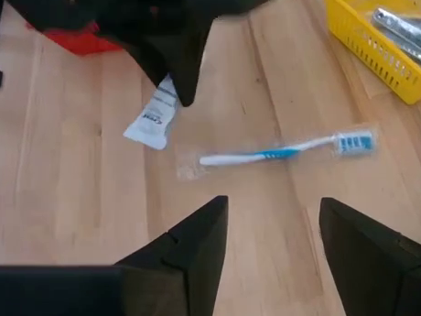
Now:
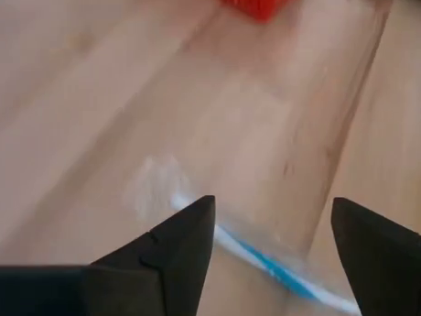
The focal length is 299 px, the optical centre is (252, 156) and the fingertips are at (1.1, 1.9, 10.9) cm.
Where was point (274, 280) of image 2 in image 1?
[271, 159]
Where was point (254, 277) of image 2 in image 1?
[262, 164]
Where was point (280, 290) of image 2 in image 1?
[277, 161]
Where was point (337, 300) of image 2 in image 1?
[311, 143]
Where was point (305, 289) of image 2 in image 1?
[290, 150]
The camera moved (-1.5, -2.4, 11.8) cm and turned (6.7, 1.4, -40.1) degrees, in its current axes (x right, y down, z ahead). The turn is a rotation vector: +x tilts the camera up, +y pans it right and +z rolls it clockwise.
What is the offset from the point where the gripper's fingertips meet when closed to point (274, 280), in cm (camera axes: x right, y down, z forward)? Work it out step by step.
In image 1: (271, 159)
Lens distortion: small
Without the rotation = (271, 159) rotated by (-6.7, -1.4, 40.1) degrees = (246, 201)
Shift in y = 201 - 280 = -79 px
Pixels from centre = 201 - 156 = 45 px
Depth = (focal length × move down - pixels from centre × move ahead) / shift = (299 × (-2.4) - 45 × 11.8) / (-79) = (-717.6 - 531) / (-79) = -1248.6 / (-79) = 15.8 cm
Right of the camera = (x - centre x) × depth / focal length = (274 - 252) × 15.8 / 299 = 1.2 cm
Down from the camera = (y - centre y) × depth / focal length = (280 - 156) × 15.8 / 299 = 6.6 cm
From the fingertips = (right, down, depth) - fingertips = (1.2, 6.6, 15.8) - (1.1, 1.9, 10.9) = (0.1, 4.7, 4.9) cm
Between the fingers? no
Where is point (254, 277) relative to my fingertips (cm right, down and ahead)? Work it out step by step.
In image 1: (262, 164)
Lens distortion: small
Without the rotation = (262, 164) rotated by (-6.7, -1.4, 40.1) degrees = (236, 199)
Shift in y = 199 - 277 = -78 px
Pixels from centre = 199 - 156 = 43 px
Depth = (focal length × move down - pixels from centre × move ahead) / shift = (299 × (-2.4) - 43 × 11.8) / (-78) = (-717.6 - 507.4) / (-78) = -1225 / (-78) = 15.7 cm
Right of the camera = (x - centre x) × depth / focal length = (254 - 252) × 15.7 / 299 = 0.1 cm
Down from the camera = (y - centre y) × depth / focal length = (277 - 156) × 15.7 / 299 = 6.4 cm
From the fingertips = (right, down, depth) - fingertips = (0.1, 6.4, 15.7) - (1.1, 1.9, 10.9) = (-1.0, 4.5, 4.8) cm
Between the fingers? no
